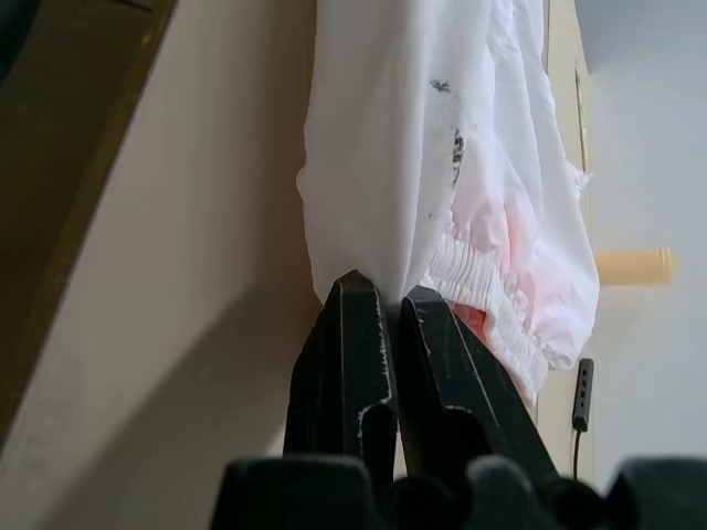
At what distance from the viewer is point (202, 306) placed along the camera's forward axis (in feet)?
0.29

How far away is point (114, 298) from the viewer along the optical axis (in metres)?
0.07

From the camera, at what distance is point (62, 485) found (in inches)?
2.64

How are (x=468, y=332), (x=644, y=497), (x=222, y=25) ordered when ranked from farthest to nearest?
1. (x=222, y=25)
2. (x=468, y=332)
3. (x=644, y=497)

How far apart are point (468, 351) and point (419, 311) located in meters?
0.01

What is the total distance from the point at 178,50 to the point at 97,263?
0.05 metres

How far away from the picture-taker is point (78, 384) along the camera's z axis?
7.0 cm

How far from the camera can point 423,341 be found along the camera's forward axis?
0.221 ft

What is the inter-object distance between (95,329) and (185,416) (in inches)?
0.94

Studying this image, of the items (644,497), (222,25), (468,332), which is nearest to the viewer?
(644,497)

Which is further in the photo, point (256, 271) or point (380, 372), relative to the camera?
point (256, 271)

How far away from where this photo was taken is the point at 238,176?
0.10m

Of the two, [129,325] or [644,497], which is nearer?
[644,497]

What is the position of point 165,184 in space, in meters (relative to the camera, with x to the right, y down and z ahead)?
(-0.035, -0.015, 0.083)

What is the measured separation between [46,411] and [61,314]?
0.01m

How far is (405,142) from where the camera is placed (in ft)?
0.26

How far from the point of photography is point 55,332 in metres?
0.07

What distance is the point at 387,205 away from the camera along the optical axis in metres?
0.08

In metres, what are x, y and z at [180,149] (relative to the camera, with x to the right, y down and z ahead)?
(-0.033, -0.023, 0.086)

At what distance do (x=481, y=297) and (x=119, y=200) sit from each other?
3.60 inches

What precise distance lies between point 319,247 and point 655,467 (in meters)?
0.07

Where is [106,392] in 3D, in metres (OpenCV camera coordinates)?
(-0.041, 0.022, 0.073)

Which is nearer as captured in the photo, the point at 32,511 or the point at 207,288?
the point at 32,511
